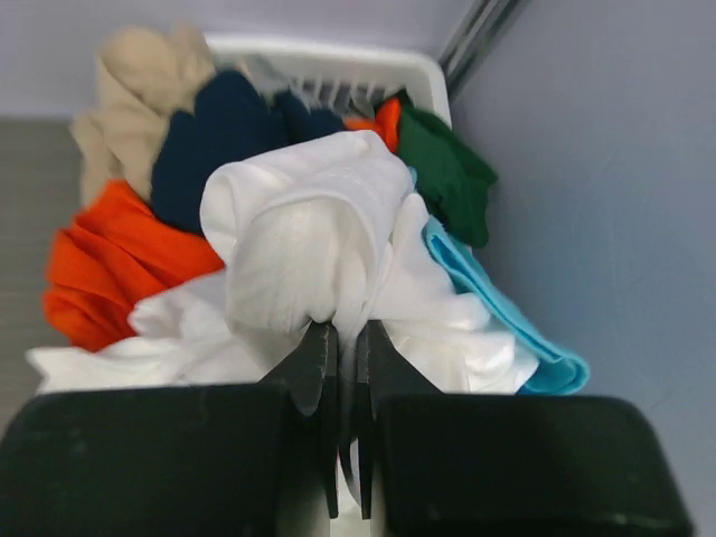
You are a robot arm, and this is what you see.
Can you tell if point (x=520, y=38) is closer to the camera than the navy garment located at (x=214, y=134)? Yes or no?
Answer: No.
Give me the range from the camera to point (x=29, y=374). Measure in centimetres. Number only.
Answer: 44.0
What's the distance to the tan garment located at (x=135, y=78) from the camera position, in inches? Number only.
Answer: 11.9
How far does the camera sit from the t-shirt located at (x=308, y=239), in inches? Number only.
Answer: 4.7
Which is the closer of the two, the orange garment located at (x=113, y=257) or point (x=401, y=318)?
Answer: point (x=401, y=318)
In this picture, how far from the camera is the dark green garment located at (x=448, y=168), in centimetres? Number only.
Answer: 38.6
